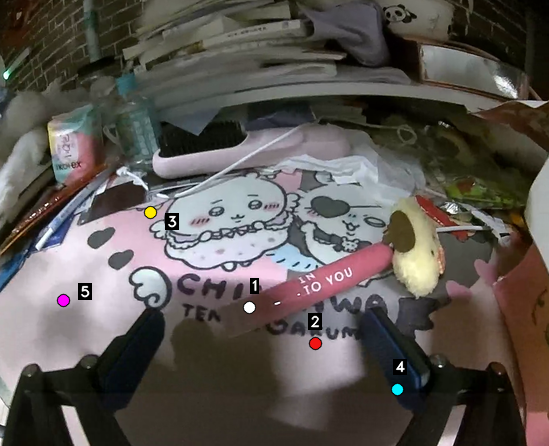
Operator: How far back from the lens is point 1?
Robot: 113 mm
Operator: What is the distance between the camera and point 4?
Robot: 64 mm
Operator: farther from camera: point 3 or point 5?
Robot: point 3
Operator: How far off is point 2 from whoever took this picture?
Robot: 110 mm
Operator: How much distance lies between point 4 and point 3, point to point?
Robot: 211 mm
